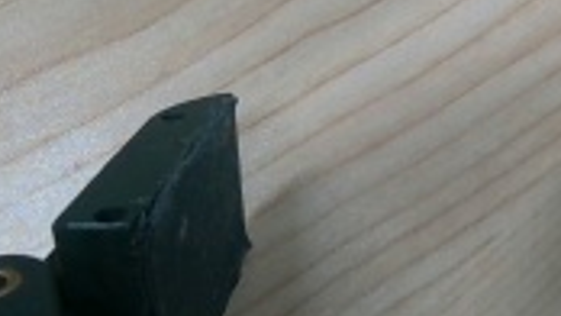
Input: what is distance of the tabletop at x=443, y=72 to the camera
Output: 117mm
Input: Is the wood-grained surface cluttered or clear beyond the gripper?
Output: It is clear, with nothing resting on the part in view.
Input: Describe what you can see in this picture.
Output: A dark, angular gripper part comes in from the lower left over a pale surface with diagonal wood grain. The image is rather blurry, and there is a soft shadow to the right of the dark part.
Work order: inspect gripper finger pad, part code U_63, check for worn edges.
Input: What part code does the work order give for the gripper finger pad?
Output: U_63
